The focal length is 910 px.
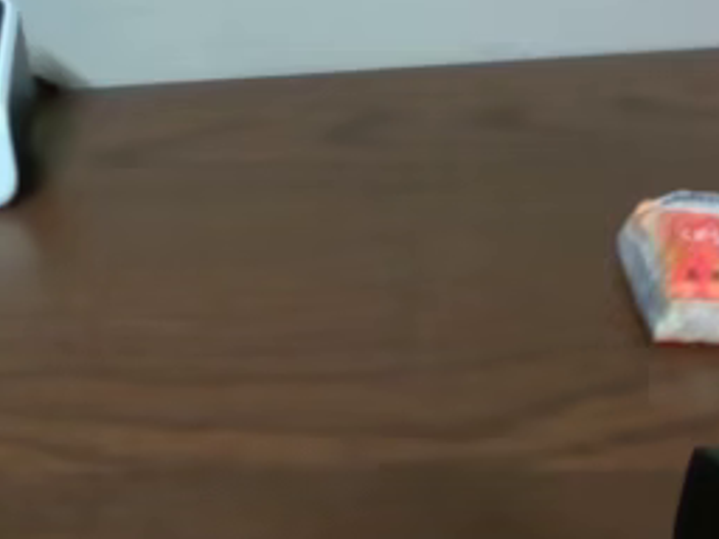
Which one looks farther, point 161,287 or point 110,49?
point 110,49

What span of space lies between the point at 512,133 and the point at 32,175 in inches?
10.72

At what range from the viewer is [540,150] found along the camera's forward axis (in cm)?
50.9

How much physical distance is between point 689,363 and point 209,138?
0.954 feet

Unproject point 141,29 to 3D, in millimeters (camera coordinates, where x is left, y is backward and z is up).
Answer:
(144, -583, 159)

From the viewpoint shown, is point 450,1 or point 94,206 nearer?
point 94,206

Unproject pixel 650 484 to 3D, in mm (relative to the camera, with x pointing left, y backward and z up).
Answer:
(-91, -320, -69)

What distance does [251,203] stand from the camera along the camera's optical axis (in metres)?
0.472

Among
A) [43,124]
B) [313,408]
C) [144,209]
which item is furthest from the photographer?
[43,124]

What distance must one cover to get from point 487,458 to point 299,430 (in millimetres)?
66

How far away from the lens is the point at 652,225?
394 millimetres

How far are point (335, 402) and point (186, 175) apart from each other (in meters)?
0.198

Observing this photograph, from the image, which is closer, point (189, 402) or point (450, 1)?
point (189, 402)

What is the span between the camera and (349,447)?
1.087 feet

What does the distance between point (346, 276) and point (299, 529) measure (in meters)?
0.141

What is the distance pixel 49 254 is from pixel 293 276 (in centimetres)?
12.4

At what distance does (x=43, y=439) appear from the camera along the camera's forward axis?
1.087 ft

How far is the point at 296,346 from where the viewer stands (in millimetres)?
377

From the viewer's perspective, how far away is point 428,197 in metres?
0.473

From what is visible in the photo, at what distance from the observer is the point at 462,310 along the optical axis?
396 mm

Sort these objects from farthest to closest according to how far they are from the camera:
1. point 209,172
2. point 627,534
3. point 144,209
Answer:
1. point 209,172
2. point 144,209
3. point 627,534

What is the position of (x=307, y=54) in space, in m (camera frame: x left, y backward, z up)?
(0.036, -0.601, 0.142)

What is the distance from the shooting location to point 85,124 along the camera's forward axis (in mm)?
556
